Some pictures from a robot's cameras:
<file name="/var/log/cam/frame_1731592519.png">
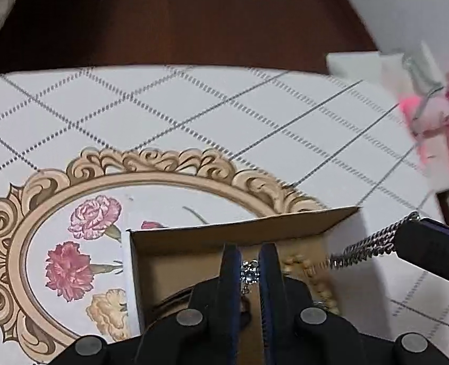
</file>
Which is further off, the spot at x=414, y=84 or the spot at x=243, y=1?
Given the spot at x=414, y=84 and the spot at x=243, y=1, the farther one from the lens is the spot at x=243, y=1.
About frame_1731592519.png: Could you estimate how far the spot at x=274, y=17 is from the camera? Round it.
The spot at x=274, y=17 has a depth from the camera of 112 cm.
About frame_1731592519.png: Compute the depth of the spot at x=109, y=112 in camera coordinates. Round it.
The range from the camera to the spot at x=109, y=112 is 31 cm.
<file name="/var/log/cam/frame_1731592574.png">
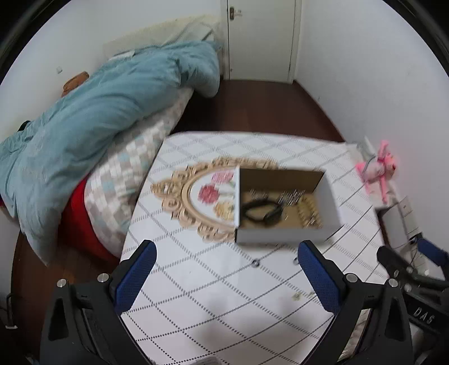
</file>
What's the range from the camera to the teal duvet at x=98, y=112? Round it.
The camera is separated from the teal duvet at x=98, y=112 by 32 cm.
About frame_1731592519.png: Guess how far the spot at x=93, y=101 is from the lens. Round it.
Looking through the camera, the spot at x=93, y=101 is about 31 cm away.
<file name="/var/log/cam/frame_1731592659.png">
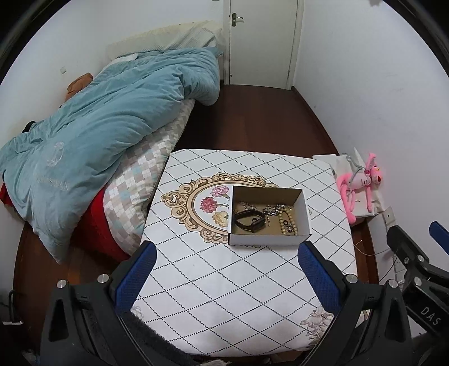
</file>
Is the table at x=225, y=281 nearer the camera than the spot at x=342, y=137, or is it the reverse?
Between the table at x=225, y=281 and the spot at x=342, y=137, the one that comes first in depth is the table at x=225, y=281.
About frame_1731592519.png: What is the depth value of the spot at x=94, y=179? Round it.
The depth at the spot at x=94, y=179 is 28 cm.
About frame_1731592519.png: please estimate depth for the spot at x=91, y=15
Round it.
The estimated depth of the spot at x=91, y=15 from the camera is 95 cm.
